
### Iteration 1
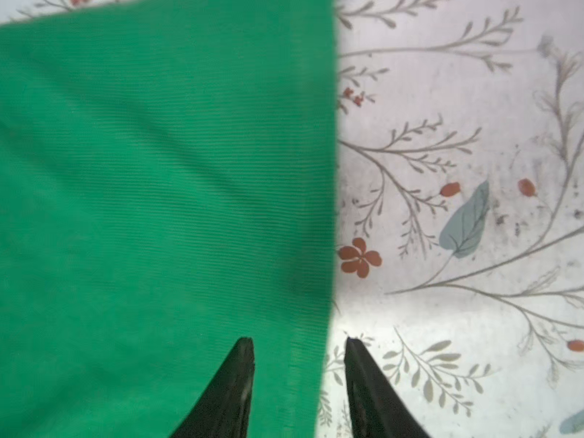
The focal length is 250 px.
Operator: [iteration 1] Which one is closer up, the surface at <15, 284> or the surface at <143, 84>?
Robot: It looks like the surface at <143, 84> is nearer.
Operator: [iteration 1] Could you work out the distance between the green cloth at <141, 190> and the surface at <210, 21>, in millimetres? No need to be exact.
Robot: Looks like 77 mm.

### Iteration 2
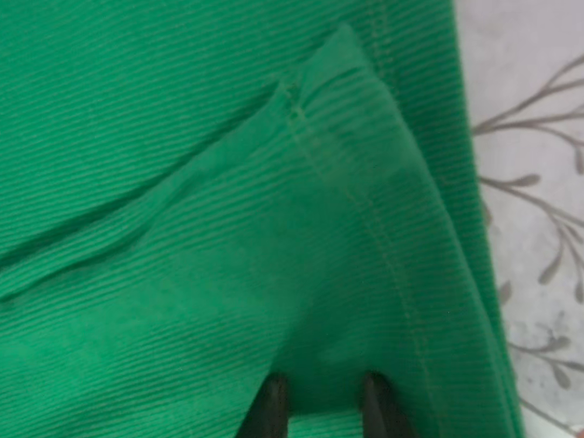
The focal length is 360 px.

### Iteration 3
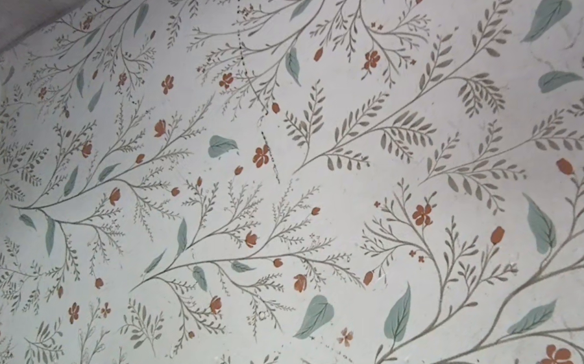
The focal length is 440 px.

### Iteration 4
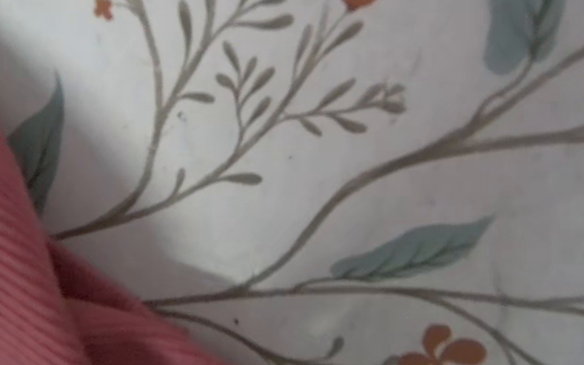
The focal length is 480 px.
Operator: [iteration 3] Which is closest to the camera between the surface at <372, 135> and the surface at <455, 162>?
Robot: the surface at <455, 162>
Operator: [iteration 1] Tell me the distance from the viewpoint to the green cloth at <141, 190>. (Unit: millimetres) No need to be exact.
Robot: Looks like 117 mm.

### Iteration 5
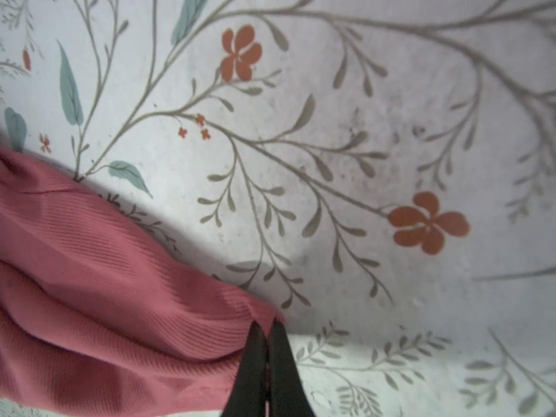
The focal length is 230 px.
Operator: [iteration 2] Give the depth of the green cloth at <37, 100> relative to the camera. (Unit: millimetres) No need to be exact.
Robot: It's 95 mm away.
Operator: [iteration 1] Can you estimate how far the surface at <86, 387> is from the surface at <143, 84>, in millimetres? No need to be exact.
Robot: Approximately 149 mm.
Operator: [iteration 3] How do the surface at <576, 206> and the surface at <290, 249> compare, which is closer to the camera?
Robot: It looks like the surface at <576, 206> is nearer.
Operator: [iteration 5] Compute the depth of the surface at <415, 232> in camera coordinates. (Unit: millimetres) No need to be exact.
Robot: Roughly 73 mm.
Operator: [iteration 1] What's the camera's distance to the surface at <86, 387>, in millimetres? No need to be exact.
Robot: Estimated at 136 mm.
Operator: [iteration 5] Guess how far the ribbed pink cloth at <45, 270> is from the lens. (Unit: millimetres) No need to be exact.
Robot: Maybe 130 mm.
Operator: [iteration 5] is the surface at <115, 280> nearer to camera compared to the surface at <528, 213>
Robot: Nope
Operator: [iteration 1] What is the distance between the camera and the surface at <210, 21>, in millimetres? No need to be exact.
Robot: The surface at <210, 21> sits about 106 mm away.
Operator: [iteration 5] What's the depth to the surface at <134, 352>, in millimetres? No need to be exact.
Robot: It's 119 mm away.
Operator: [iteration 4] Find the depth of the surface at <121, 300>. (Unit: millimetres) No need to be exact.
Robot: Its depth is about 98 mm.
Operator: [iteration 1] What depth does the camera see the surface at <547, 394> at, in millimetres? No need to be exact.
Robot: 112 mm or so.
